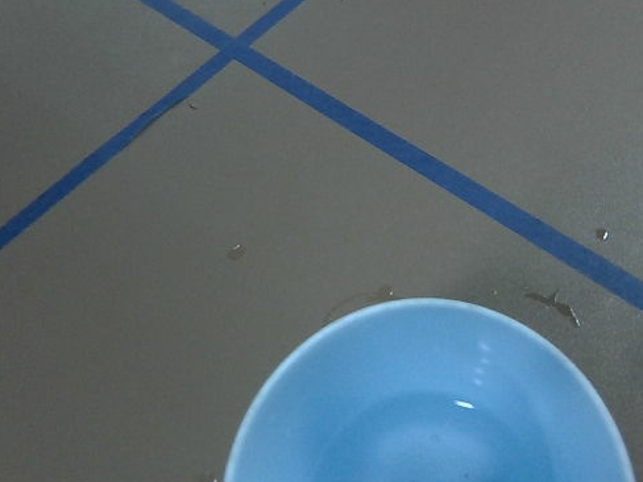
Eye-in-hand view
Check whether the distance from the camera to the spot at pixel [352, 252] exceeds 13 cm.
yes
The spot at pixel [497, 264] — depth, in centimeters? Tell me briefly.
The depth of the spot at pixel [497, 264] is 22.3 cm.
Please report the distance between the lens and the spot at pixel [123, 432]. Answer in centimeters. Tell me briefly.
The spot at pixel [123, 432] appears at a camera distance of 21.6 cm.
